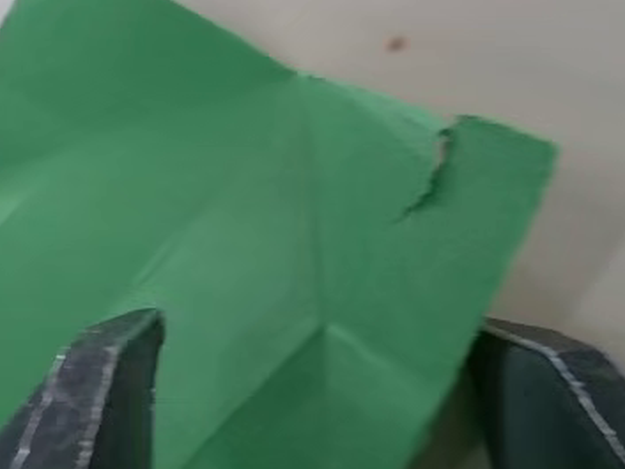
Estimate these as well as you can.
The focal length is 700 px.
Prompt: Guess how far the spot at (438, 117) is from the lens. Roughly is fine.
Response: Approximately 5 inches

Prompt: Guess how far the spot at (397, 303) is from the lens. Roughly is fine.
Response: Approximately 4 inches

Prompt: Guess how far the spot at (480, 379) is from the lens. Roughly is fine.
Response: Approximately 4 inches

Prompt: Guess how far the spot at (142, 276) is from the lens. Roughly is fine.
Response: Approximately 5 inches

